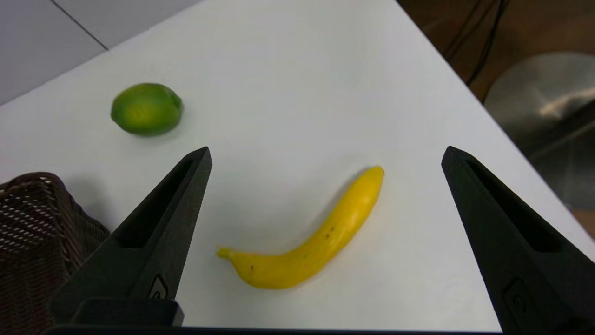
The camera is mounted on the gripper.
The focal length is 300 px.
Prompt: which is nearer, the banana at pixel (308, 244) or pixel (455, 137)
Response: The banana at pixel (308, 244).

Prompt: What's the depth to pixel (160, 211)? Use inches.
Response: Approximately 3.7 inches.

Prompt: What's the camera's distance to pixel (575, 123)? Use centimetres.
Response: Approximately 109.1 centimetres.

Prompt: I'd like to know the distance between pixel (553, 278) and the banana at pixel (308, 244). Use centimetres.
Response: Approximately 25.1 centimetres.

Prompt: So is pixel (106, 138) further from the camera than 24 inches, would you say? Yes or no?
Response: No.

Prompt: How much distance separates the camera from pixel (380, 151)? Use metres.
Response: Approximately 0.365 metres.

